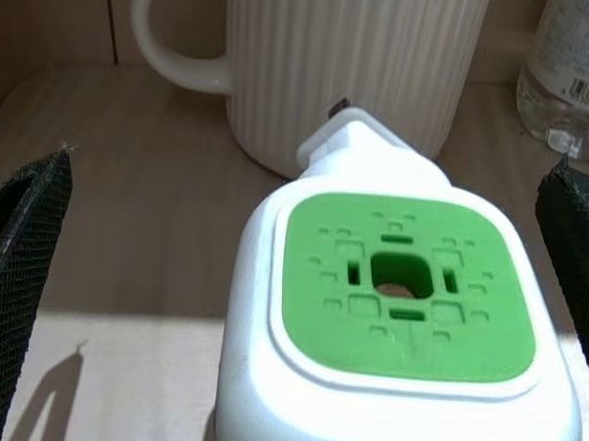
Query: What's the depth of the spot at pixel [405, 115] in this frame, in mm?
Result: 205 mm.
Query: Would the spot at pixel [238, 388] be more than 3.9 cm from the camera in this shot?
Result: Yes.
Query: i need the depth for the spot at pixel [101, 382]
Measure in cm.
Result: 16.6 cm.
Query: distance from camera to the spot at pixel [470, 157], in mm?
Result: 249 mm.
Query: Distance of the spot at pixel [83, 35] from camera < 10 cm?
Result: No.
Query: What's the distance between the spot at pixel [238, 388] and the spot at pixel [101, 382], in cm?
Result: 10.3 cm.
